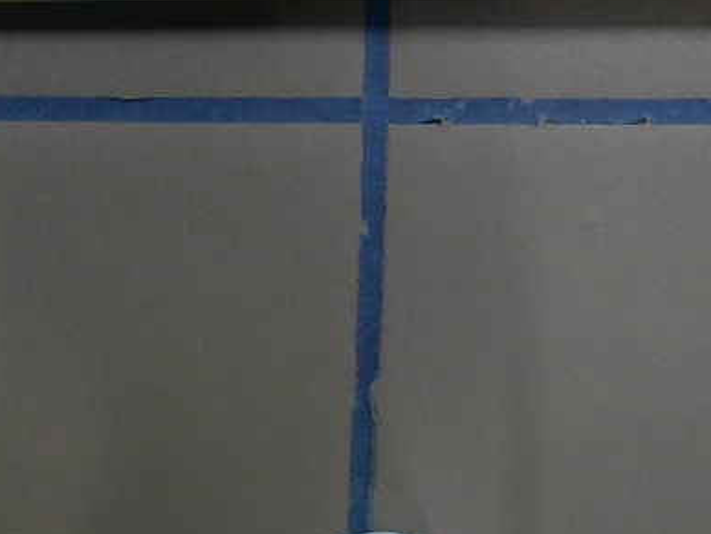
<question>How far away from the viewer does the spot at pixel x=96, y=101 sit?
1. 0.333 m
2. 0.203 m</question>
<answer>1. 0.333 m</answer>
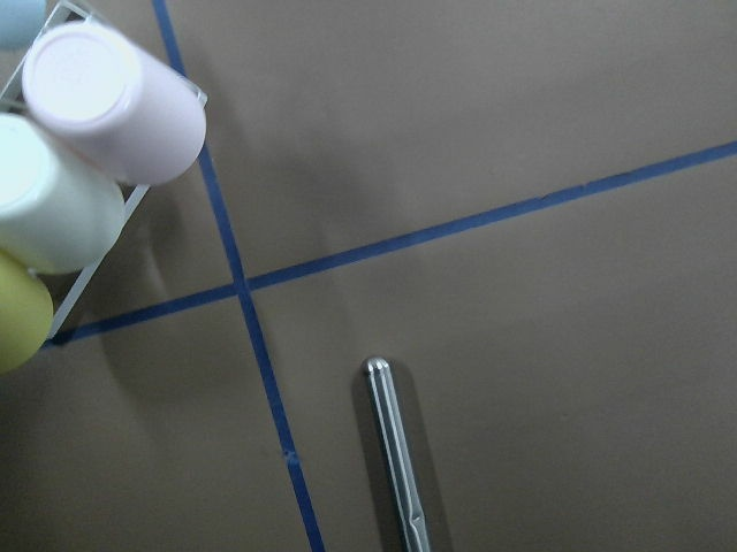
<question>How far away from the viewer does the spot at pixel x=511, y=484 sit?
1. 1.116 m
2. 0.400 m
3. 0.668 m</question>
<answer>2. 0.400 m</answer>
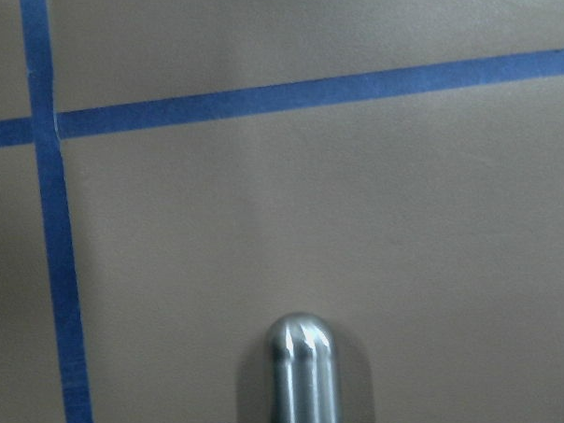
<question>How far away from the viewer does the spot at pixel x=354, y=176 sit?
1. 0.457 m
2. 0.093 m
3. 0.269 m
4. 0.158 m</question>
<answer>4. 0.158 m</answer>
